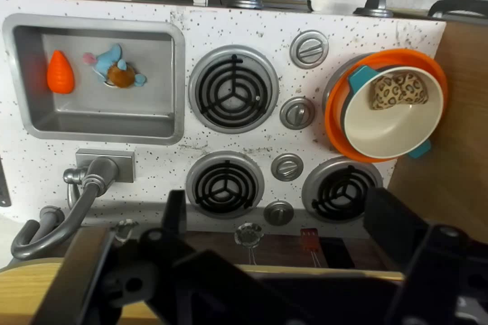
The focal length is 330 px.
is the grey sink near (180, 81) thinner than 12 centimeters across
No.

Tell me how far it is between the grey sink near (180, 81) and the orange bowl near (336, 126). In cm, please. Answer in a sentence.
The estimated distance from the orange bowl near (336, 126) to the grey sink near (180, 81) is 23.5 centimeters.

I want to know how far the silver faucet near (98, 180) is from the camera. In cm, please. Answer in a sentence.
The silver faucet near (98, 180) lies at roughly 48.9 centimeters from the camera.

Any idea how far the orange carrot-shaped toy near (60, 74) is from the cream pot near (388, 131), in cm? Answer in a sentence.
As the crow flies, the orange carrot-shaped toy near (60, 74) to the cream pot near (388, 131) is 51.9 centimeters.

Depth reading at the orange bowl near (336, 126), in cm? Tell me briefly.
The depth of the orange bowl near (336, 126) is 46.4 centimeters.

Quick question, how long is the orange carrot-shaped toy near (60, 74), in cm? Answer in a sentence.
The estimate for the length of the orange carrot-shaped toy near (60, 74) is 6.8 centimeters.

